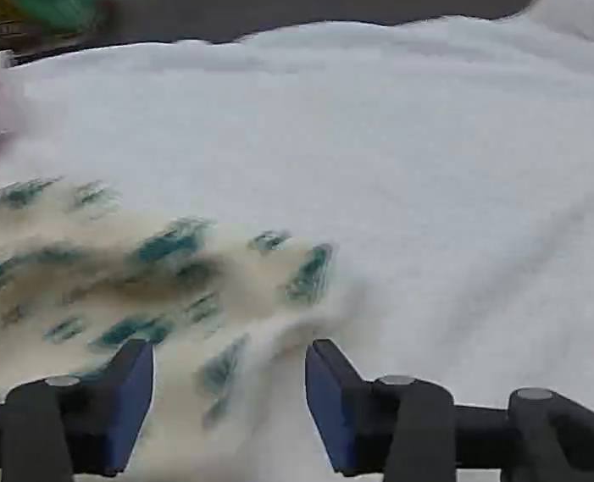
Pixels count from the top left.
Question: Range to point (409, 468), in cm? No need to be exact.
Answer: It's 7 cm away.

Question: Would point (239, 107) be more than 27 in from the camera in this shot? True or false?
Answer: False

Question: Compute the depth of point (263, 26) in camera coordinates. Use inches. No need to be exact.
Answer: The camera is 26 in from point (263, 26).

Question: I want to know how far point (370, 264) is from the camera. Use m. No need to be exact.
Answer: Estimated at 0.29 m.

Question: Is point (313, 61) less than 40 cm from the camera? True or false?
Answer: False

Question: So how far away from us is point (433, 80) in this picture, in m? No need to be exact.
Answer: About 0.47 m from the camera.

